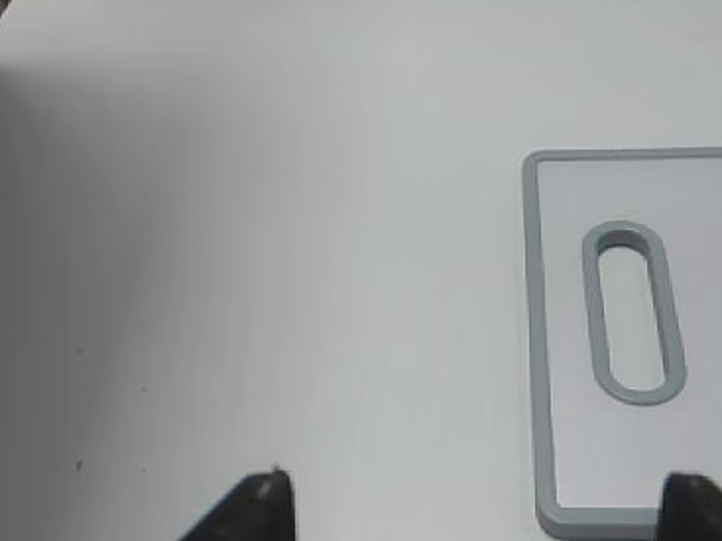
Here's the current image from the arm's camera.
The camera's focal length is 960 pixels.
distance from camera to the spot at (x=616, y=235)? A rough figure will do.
Around 48 centimeters.
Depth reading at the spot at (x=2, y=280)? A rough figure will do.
Approximately 51 centimeters.
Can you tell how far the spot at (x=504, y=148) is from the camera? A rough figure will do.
It's roughly 54 centimeters from the lens.
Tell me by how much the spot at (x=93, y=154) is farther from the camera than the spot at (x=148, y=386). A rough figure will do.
13 centimeters more distance.
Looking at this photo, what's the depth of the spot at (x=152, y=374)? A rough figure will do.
Maybe 46 centimeters.
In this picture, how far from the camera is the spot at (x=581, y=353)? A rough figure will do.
43 centimeters from the camera.
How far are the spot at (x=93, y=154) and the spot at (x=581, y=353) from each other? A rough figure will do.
About 31 centimeters apart.
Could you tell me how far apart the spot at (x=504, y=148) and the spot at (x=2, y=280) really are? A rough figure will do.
The distance is about 27 centimeters.
